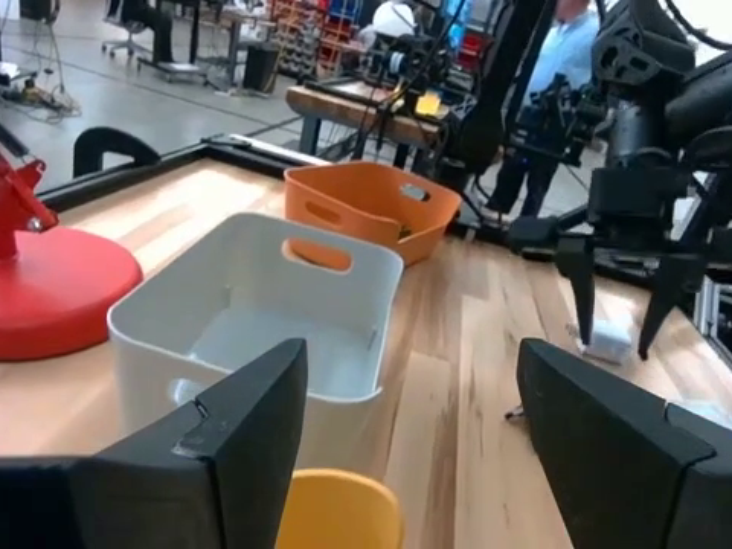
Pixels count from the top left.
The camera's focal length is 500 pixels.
### How far up or down in the gripper frame must the TCP shift to be aligned with the yellow bin at (342, 516) in centimetres? Roughly is fine. Leave out the unit. Use signs: + is down.
9

### The yellow bin at (342, 516) — how far ahead of the fingertips along the approach axis in centimetres? Roughly is fine. Leave out the unit.
5

### In this wrist-cam shot, is the yellow bin at (342, 516) on the left or the right side of the fingers?
left

